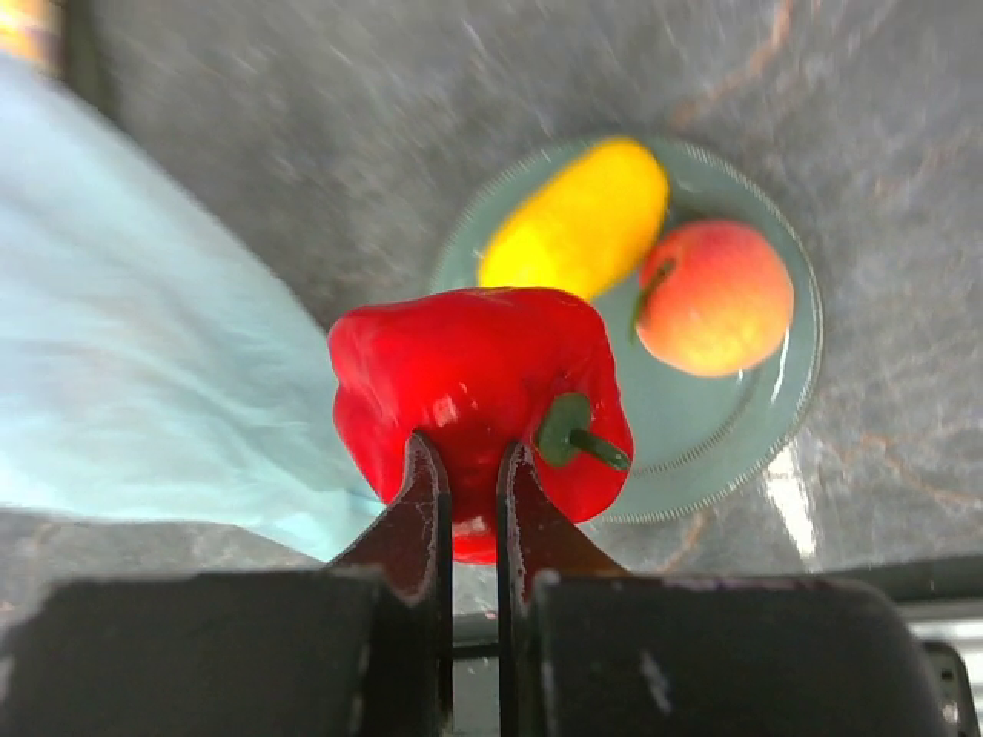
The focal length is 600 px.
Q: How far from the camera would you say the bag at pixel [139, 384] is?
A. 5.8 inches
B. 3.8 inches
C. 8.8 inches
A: C
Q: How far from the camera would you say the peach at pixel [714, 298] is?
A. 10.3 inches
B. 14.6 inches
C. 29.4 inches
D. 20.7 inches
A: A
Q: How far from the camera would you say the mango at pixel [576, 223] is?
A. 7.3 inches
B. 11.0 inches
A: B
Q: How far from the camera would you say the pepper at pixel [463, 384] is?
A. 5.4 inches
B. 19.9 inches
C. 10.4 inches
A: A
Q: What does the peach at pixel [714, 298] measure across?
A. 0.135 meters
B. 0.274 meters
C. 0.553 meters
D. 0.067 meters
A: D
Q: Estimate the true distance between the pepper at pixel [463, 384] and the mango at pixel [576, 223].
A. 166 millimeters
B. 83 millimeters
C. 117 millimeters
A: A
